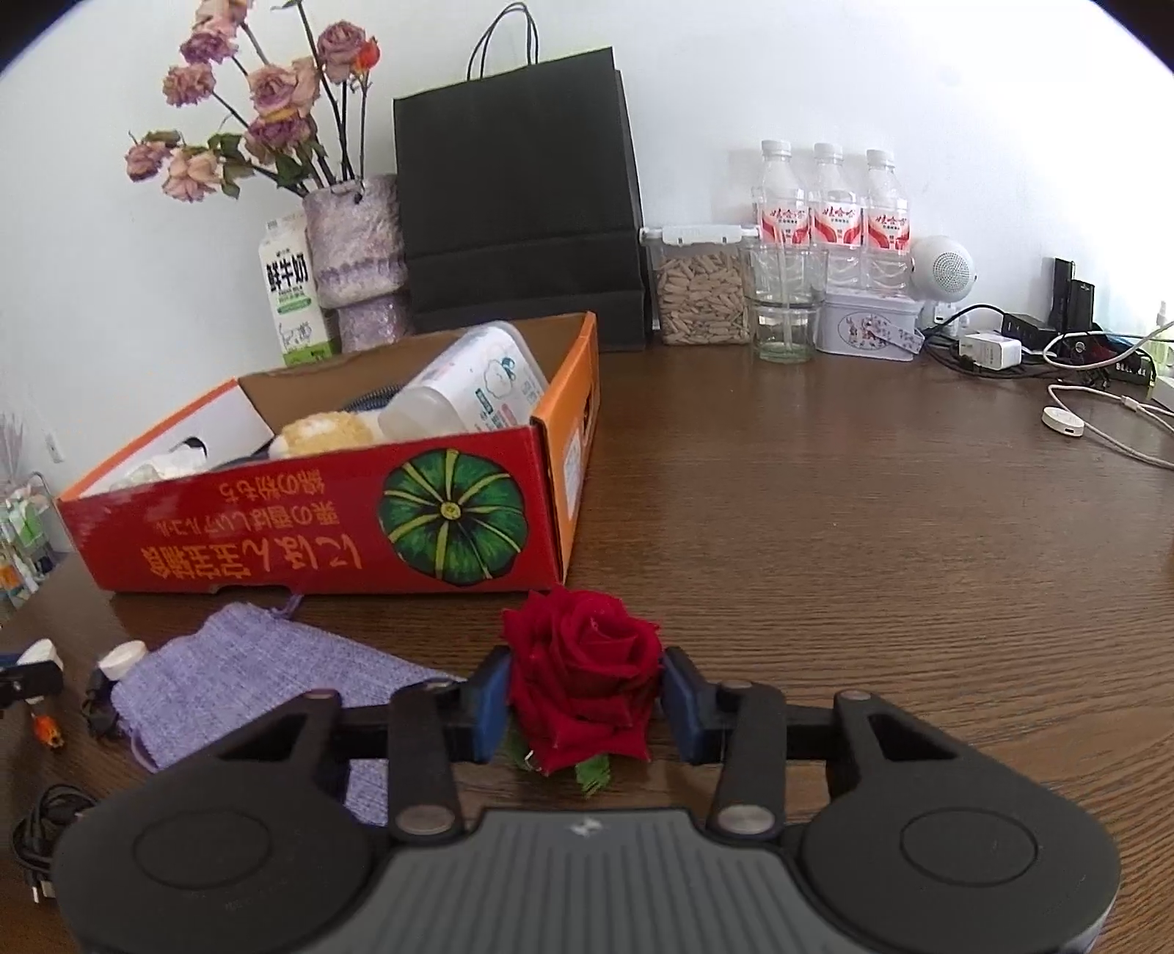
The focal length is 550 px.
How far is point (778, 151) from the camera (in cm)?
46.0
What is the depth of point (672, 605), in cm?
21.2
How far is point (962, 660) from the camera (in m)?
0.163
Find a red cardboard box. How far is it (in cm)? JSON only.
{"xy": [462, 511], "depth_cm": 19.9}
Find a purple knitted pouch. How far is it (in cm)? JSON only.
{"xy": [246, 660], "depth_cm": 19.4}
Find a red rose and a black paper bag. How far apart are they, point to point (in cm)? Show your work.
Red rose: at (585, 677), depth ≈ 12.3 cm
Black paper bag: at (519, 190), depth ≈ 47.9 cm
Gap across the image ≈ 38.6 cm
Depth gap = 47.9 - 12.3 = 35.6 cm
Total distance = sqrt(gap across the image^2 + depth gap^2) = sqrt(38.6^2 + 35.6^2) = 52.5 cm
